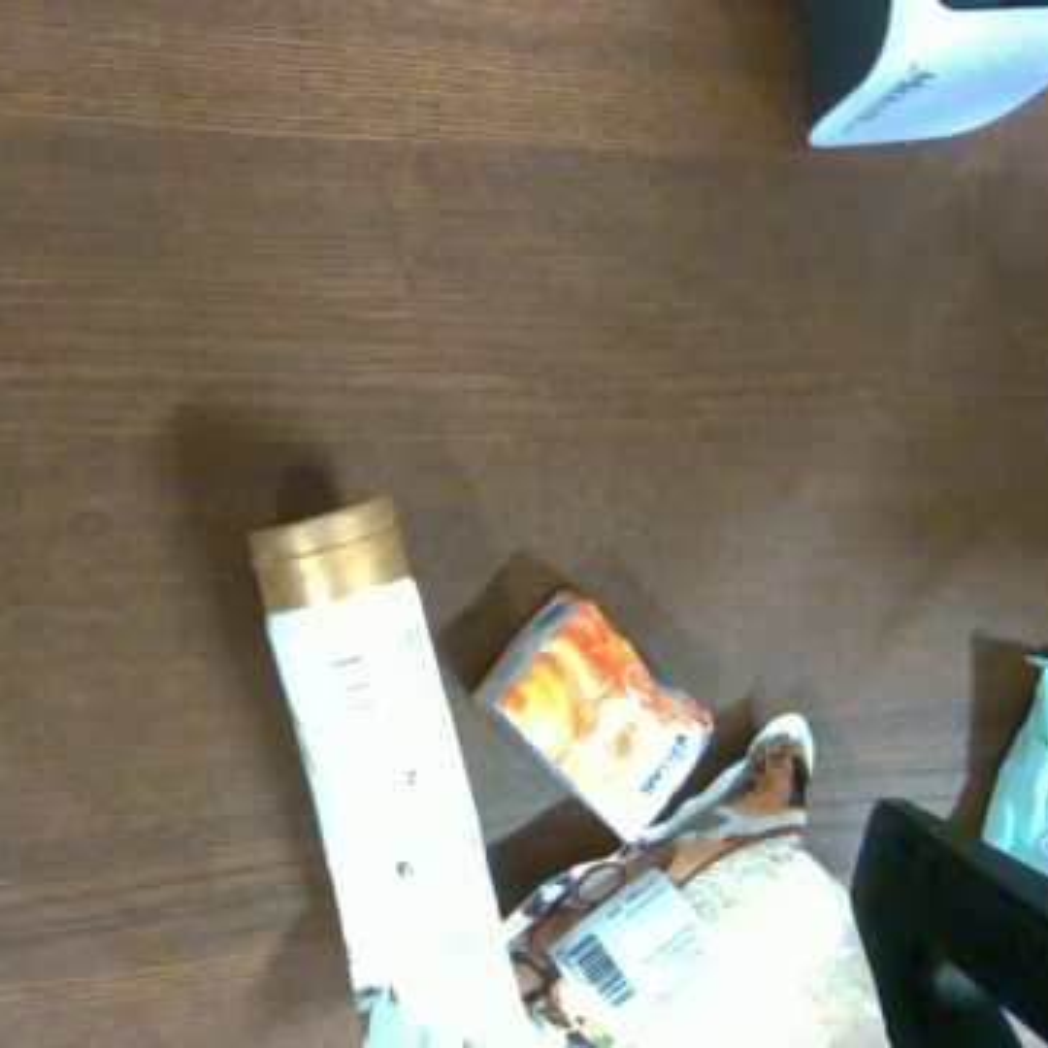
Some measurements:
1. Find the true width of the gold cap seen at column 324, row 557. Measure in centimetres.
2.7 centimetres wide.
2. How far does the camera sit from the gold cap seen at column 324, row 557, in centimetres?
Close to 28.4 centimetres.
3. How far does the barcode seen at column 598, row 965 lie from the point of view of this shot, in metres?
The barcode seen at column 598, row 965 sits about 0.319 metres away.
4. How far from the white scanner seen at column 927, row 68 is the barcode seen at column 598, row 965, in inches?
They're about 12.7 inches apart.
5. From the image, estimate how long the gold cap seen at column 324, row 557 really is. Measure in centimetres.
That's around 4.4 centimetres.
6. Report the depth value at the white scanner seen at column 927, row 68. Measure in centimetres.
The white scanner seen at column 927, row 68 sits about 31.7 centimetres away.
